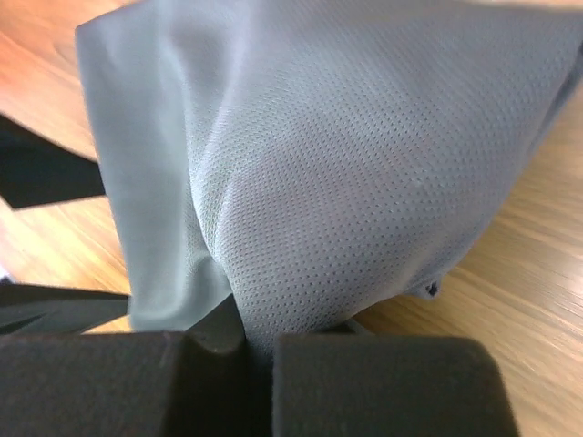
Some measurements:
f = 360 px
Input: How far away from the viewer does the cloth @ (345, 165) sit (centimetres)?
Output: 9.9cm.
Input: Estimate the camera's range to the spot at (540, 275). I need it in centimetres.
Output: 12.5cm.
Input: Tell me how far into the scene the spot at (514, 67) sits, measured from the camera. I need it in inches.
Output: 3.7in.
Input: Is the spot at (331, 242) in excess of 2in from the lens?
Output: Yep.
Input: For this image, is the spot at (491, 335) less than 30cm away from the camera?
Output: Yep.
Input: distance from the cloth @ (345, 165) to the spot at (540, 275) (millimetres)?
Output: 84mm.
